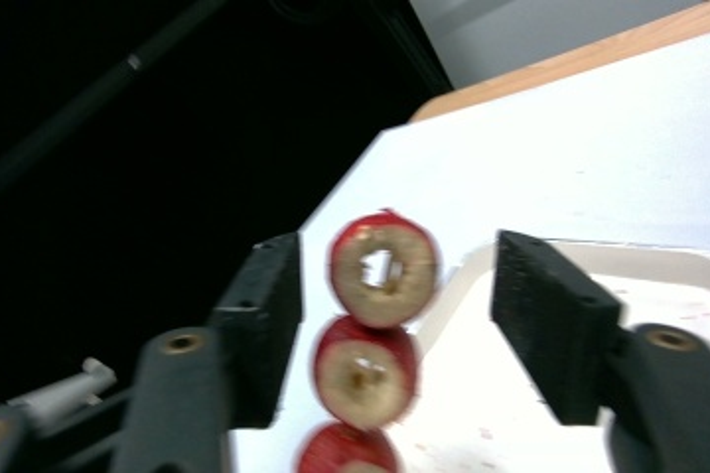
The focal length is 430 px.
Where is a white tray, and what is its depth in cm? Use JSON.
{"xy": [478, 426], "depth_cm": 20.3}
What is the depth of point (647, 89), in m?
0.301
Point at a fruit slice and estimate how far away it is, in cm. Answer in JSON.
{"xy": [363, 359], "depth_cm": 11.1}
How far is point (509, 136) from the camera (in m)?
0.384
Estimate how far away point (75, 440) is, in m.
0.063
